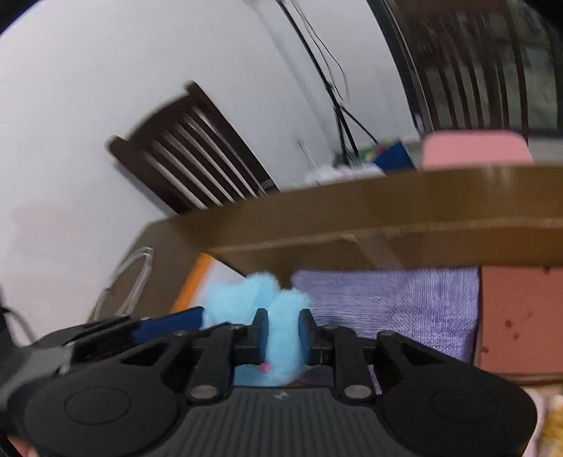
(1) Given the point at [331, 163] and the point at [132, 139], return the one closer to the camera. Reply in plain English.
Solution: The point at [132, 139] is nearer.
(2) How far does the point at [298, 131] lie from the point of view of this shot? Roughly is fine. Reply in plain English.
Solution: I'd say 1335 millimeters.
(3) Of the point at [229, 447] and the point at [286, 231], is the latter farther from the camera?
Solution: yes
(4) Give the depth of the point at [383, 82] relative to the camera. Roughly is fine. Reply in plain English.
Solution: Roughly 1174 millimeters from the viewpoint.
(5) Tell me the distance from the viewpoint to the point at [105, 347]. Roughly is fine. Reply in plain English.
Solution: 152 millimeters.
